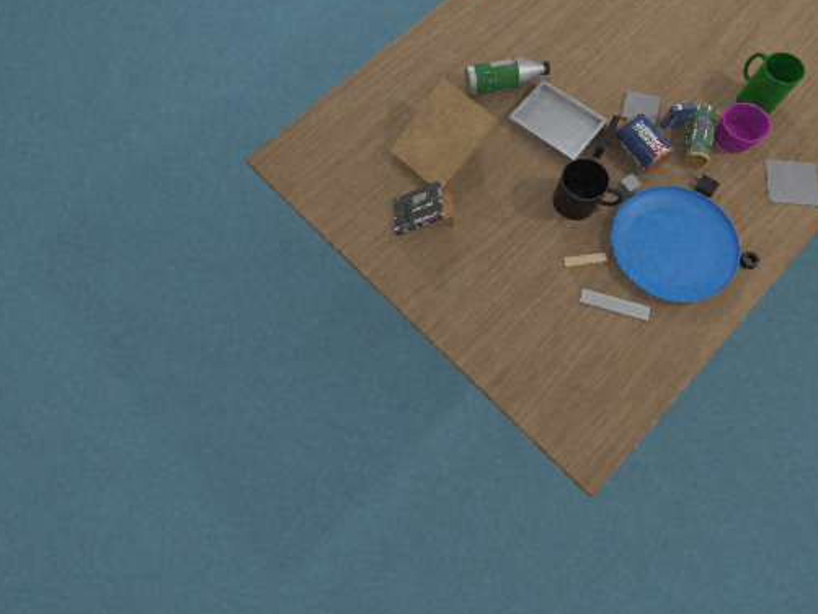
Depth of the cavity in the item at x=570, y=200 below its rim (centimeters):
8.5 cm
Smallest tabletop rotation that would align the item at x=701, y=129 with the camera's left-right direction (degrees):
73°
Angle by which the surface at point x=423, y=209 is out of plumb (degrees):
56°
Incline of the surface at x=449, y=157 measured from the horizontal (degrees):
28°
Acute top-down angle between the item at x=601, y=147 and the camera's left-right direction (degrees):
61°
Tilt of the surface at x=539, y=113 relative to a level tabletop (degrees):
0°
